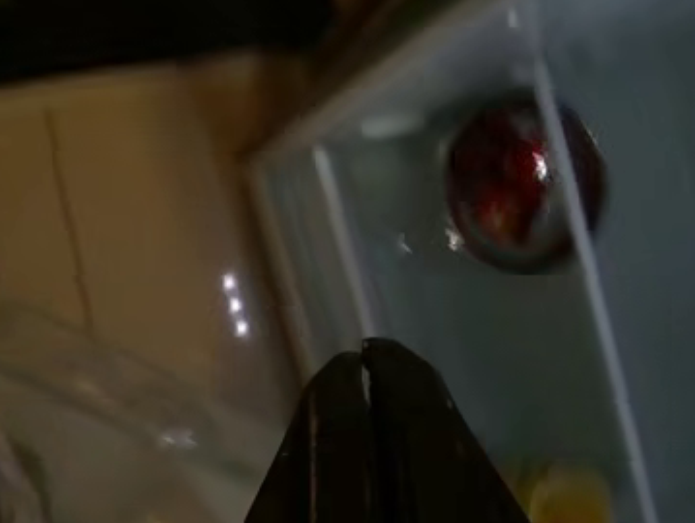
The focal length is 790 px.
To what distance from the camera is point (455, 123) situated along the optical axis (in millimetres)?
676

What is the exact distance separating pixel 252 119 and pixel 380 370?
88.7cm

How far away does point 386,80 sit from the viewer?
0.505 m

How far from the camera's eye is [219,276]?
93.1 centimetres

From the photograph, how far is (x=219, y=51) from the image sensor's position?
918mm

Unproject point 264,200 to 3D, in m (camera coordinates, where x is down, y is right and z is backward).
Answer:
(-0.070, -0.095, -0.877)

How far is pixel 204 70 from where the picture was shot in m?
0.938

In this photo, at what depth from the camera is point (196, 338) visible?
0.918m

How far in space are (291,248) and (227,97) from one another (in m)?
0.224

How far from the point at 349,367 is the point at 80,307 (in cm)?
85.7

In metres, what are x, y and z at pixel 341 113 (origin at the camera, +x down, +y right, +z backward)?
(-0.111, -0.005, -0.582)

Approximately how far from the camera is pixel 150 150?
3.001 feet

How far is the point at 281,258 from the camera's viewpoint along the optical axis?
0.883 m

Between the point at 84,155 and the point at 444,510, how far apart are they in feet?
2.913

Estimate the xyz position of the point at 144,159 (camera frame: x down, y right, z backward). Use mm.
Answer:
(-121, -241, -912)

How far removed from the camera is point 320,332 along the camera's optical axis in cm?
86.1
